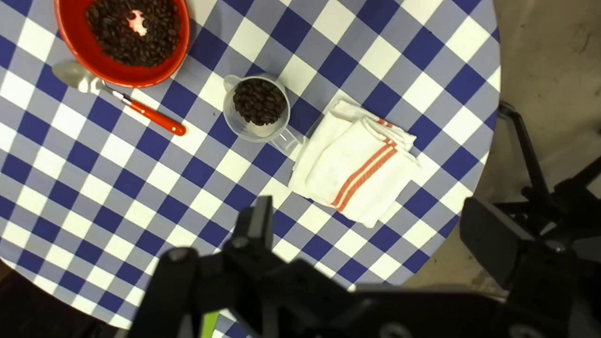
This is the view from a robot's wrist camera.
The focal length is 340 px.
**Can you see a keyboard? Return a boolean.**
false

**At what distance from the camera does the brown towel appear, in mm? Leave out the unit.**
can't see any brown towel

**Camera-to-point (113,135) range, in mm? Leave out the unit.**
533

**Where in the image can you see a spoon?**
(145,111)

**How far does the camera sit from point (139,42), in mm? Leave out the unit.**
463

